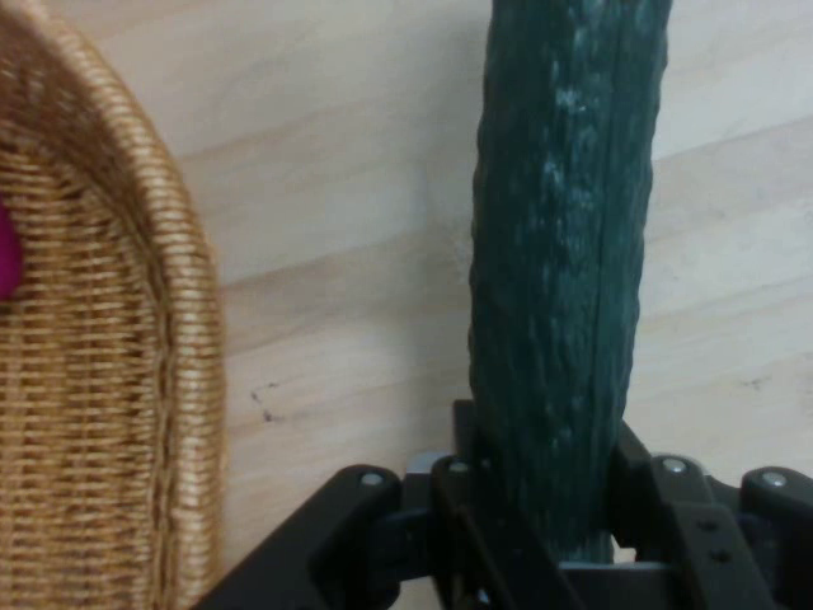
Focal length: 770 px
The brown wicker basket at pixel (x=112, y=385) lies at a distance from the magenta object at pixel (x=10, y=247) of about 5.6 centimetres.
